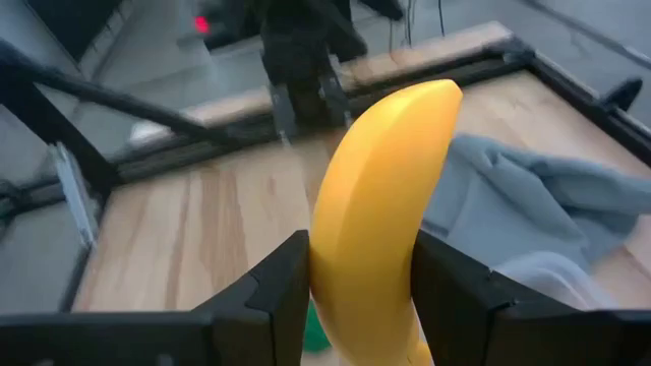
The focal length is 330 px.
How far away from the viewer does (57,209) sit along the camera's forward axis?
0.547 metres

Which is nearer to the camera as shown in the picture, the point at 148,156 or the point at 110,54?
the point at 148,156

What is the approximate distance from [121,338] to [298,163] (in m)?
0.475

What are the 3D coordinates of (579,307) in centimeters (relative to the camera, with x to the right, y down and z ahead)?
(19.7, 9.5, 25.4)

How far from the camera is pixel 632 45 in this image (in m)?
1.892

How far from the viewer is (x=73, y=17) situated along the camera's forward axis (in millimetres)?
3158

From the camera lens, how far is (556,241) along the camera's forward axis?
12.07 inches

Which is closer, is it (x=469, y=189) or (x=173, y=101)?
(x=469, y=189)

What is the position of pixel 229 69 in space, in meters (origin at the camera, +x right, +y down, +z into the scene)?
(-0.761, -0.901, 2.572)

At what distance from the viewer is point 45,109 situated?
1.428 ft

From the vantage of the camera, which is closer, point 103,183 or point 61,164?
point 61,164

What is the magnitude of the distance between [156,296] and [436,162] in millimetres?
419

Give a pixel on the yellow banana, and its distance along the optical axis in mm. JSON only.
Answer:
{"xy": [381, 234], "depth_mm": 88}

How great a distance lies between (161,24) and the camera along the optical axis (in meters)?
3.573

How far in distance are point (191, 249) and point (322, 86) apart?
307 mm

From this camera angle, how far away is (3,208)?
557 mm

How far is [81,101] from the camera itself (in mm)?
437

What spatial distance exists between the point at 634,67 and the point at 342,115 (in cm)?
212.2
